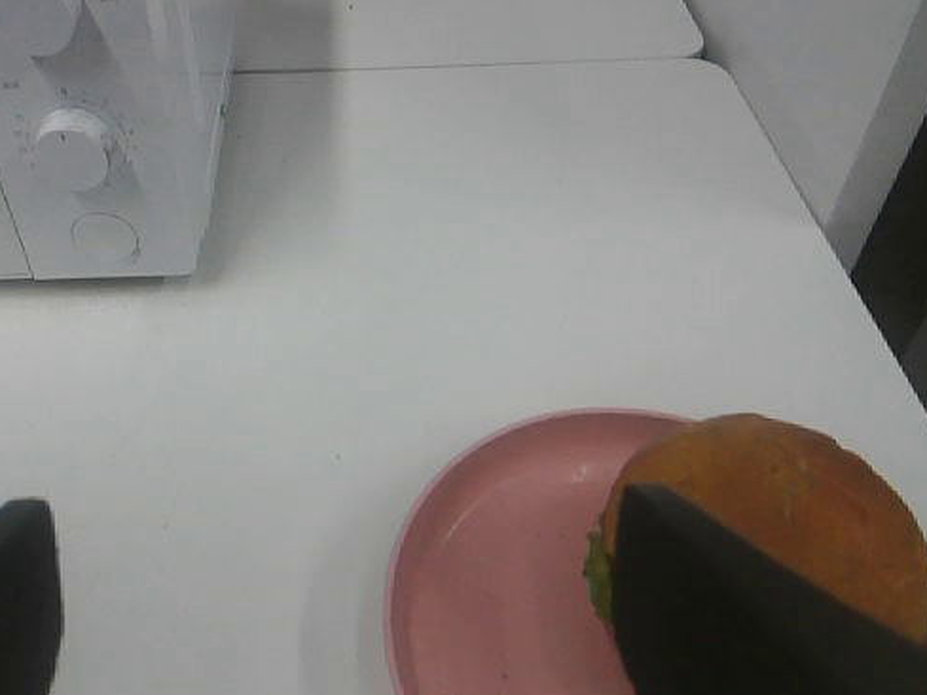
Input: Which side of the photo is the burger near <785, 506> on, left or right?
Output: right
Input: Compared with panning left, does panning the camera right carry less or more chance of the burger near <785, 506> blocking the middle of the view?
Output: more
